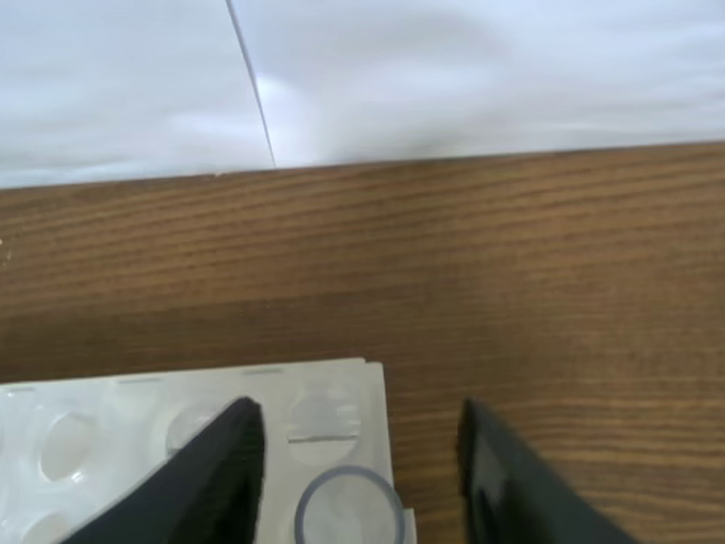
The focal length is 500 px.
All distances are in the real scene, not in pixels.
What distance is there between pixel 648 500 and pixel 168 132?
266 mm

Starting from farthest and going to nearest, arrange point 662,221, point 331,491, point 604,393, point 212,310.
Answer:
point 662,221
point 212,310
point 604,393
point 331,491

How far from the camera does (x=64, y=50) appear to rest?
0.206 metres

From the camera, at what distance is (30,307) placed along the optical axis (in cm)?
23.7

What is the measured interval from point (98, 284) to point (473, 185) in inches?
7.71

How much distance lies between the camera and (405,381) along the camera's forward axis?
214 mm

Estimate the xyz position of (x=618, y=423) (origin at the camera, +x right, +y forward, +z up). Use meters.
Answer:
(0.105, 0.201, -0.063)

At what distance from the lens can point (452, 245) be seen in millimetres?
246

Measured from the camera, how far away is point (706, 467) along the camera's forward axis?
0.191 meters

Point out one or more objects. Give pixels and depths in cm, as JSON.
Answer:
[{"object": "test tube", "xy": [349, 506], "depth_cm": 10.7}]

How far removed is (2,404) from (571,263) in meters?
0.228

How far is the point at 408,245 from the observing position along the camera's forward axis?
0.807ft

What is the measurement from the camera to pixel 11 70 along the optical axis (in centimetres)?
21.3

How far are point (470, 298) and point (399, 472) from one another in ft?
0.278

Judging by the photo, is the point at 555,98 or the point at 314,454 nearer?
the point at 314,454

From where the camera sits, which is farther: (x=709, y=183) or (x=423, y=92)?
(x=709, y=183)

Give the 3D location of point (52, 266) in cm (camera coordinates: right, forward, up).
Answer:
(-15.7, 24.7, 0.3)

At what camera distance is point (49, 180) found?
27.0cm
